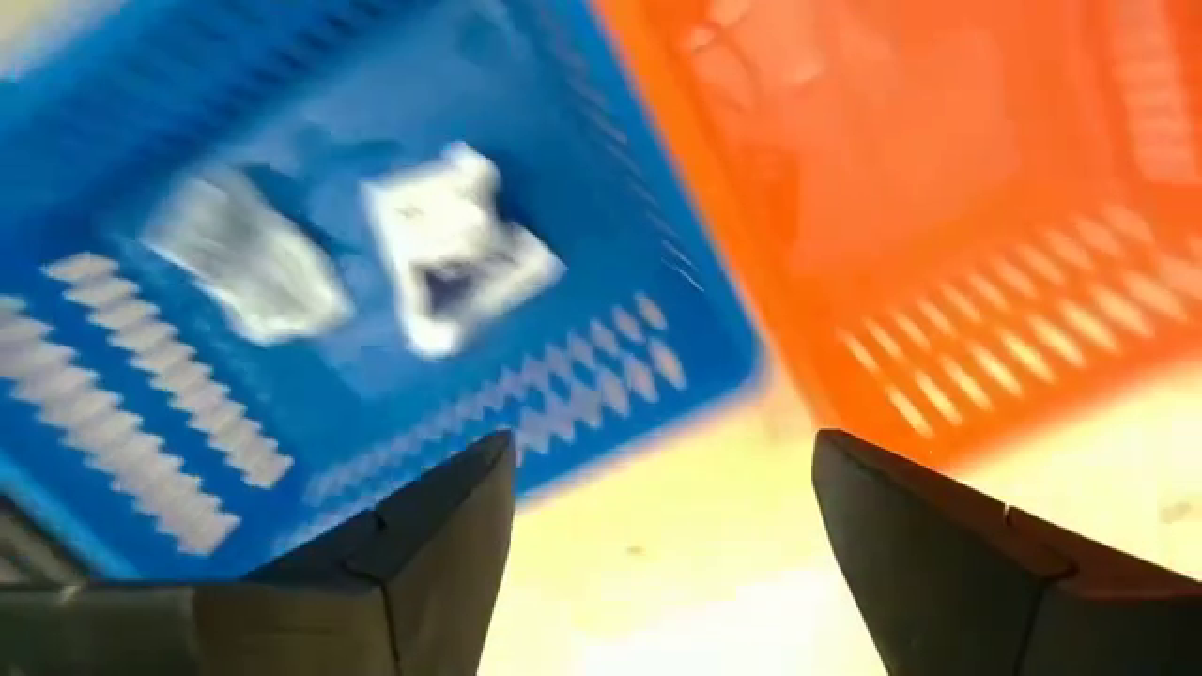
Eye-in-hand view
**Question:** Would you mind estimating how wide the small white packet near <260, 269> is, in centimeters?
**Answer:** 3

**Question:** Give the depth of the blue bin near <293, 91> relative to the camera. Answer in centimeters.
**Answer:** 14

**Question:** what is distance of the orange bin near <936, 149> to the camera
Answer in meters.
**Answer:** 0.15

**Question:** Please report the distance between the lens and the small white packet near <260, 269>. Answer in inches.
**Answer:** 6

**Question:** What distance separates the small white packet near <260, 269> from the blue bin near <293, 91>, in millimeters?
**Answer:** 46

